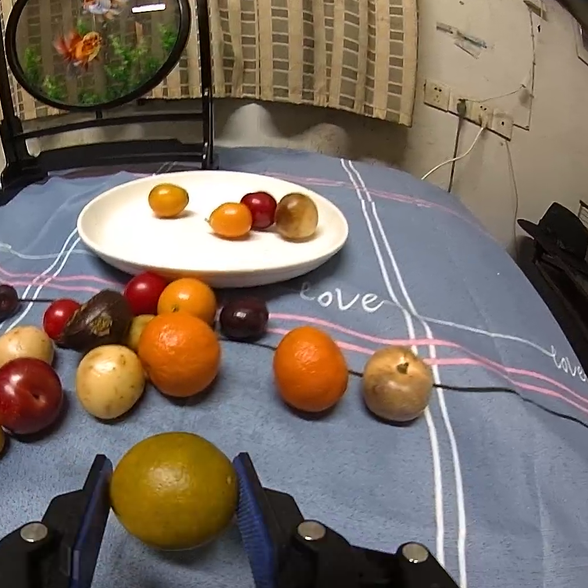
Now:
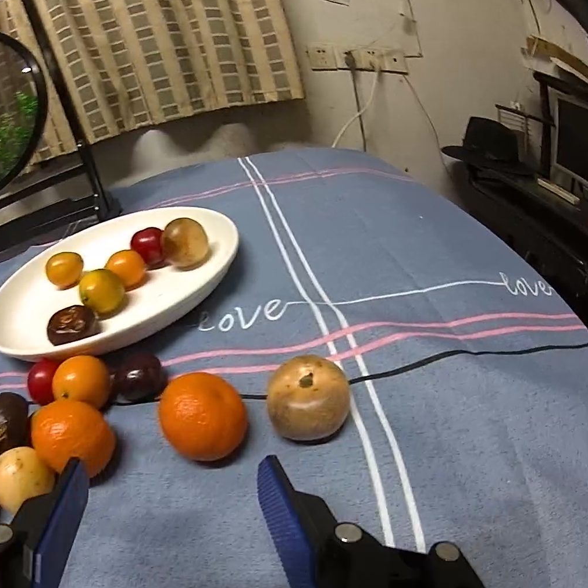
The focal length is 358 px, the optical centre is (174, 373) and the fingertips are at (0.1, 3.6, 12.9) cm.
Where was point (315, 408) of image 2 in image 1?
[410, 391]
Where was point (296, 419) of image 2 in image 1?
[392, 396]
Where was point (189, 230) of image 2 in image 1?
[307, 207]
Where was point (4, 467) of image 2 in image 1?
[102, 361]
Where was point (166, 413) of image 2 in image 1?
[284, 354]
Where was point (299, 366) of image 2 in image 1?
[399, 353]
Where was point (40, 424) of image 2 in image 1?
[158, 328]
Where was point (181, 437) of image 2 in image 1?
[292, 380]
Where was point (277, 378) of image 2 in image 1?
[380, 357]
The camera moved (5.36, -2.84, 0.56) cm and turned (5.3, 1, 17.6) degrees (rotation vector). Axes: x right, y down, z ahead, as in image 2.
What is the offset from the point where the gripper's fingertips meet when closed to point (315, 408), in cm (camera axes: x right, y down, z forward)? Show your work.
In image 1: (410, 391)
Lens distortion: too large to triangulate
Depth by eye ≈ 15.1 cm
Right of the camera ≈ 6.3 cm
Down from the camera ≈ 1.6 cm
Offset = (right, down, depth) - fingertips = (6.3, 1.6, 15.1) - (0.1, 3.6, 12.9) = (6.2, -2.0, 2.2) cm
If I closed now, would that point be between the fingertips? no
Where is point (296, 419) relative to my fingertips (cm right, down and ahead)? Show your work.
In image 1: (392, 396)
Lens distortion: too large to triangulate
Depth by eye ≈ 15.5 cm
Right of the camera ≈ 5.6 cm
Down from the camera ≈ 2.1 cm
Offset = (right, down, depth) - fingertips = (5.6, 2.1, 15.5) - (0.1, 3.6, 12.9) = (5.5, -1.5, 2.6) cm
If I closed now, would that point be between the fingertips? no
